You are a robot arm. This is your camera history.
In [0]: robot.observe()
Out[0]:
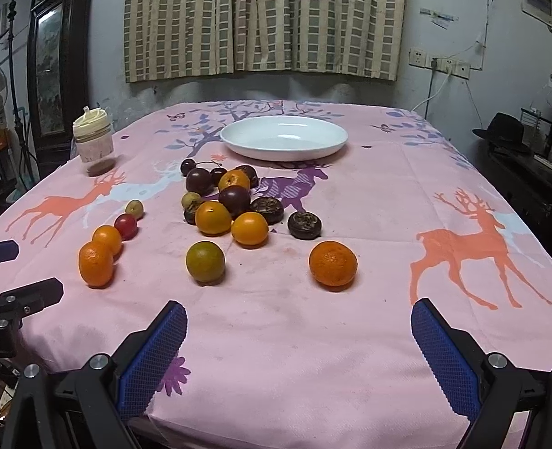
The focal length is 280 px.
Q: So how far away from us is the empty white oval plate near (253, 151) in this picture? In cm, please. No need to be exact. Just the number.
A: 45
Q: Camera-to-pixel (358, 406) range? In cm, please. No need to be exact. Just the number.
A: 14
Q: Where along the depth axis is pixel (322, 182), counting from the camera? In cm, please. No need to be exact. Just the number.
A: 41
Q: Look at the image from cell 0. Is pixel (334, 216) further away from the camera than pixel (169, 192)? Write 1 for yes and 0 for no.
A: 0
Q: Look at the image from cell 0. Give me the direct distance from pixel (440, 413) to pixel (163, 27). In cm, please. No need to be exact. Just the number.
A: 162
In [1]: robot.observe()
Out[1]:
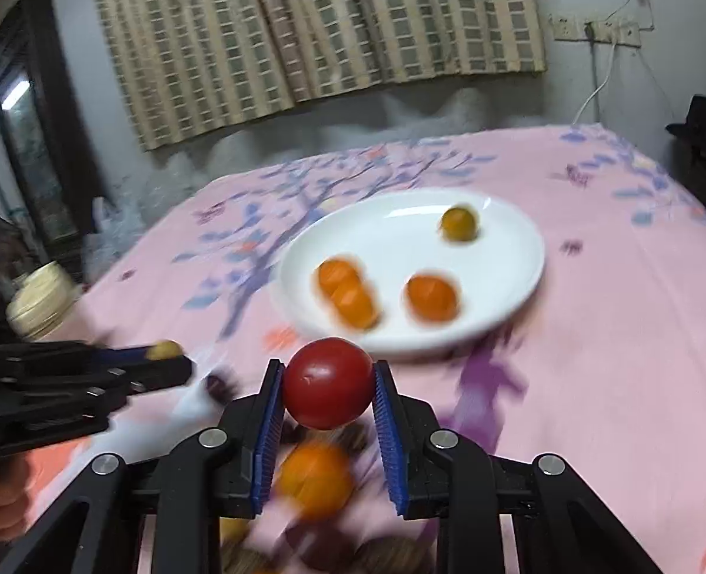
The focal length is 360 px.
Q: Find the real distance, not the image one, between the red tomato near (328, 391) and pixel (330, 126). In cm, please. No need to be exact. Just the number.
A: 113
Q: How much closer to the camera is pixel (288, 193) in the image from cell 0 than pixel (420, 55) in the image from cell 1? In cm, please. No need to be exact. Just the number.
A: 44
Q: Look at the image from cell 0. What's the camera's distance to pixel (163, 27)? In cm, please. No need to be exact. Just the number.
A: 108
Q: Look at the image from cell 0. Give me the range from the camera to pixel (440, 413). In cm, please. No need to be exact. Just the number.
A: 13
